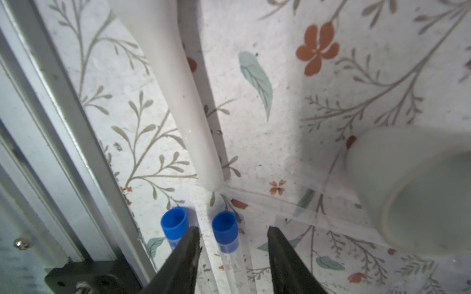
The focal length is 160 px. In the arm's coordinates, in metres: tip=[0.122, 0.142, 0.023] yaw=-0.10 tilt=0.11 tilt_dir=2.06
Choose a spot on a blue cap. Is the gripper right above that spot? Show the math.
Blue cap: pixel (174, 222)
Going straight down, the gripper lands at: (232, 233)
Error right in the image ≈ -0.036 m
Error up in the image ≈ -0.001 m
Image right, in the arm's axes = (cos(yaw), sin(yaw)) = (cos(-0.10), sin(-0.10)) = (0.995, -0.100)
Image up, in the arm's axes = (-sin(yaw), cos(yaw)) = (0.100, 0.995)
Move = error right × image right + error up × image up = -0.036 × (0.995, -0.100) + (-0.001) × (0.100, 0.995) = (-0.036, 0.003) m
Goal = tip + move = (0.122, 0.142) + (-0.036, 0.003) = (0.086, 0.145) m
Distance to move = √((-0.036)² + 0.003²) = 0.036 m
Lined up (within 0.02 m)? 0.036 ≥ 0.02, so no
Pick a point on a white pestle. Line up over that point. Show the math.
White pestle: pixel (148, 17)
Going straight down, the gripper lands at: (232, 233)
Error right in the image ≈ -0.028 m
Error up in the image ≈ 0.099 m
Image right, in the arm's axes = (cos(yaw), sin(yaw)) = (cos(-0.10), sin(-0.10)) = (0.995, -0.100)
Image up, in the arm's axes = (-sin(yaw), cos(yaw)) = (0.100, 0.995)
Move = error right × image right + error up × image up = -0.028 × (0.995, -0.100) + 0.099 × (0.100, 0.995) = (-0.018, 0.101) m
Goal = tip + move = (0.122, 0.142) + (-0.018, 0.101) = (0.104, 0.243) m
Distance to move = √((-0.018)² + 0.101²) = 0.103 m
Already lined up (within 0.02 m)? 0.103 ≥ 0.02, so no
